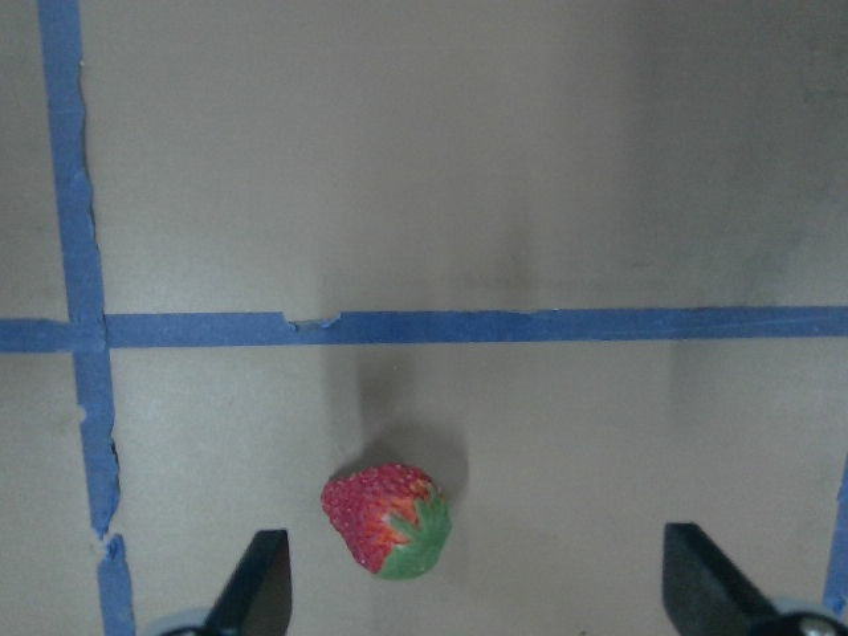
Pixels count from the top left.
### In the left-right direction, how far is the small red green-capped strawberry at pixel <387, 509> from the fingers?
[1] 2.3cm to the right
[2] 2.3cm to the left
[2]

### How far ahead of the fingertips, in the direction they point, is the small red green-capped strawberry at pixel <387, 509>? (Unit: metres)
0.005m.

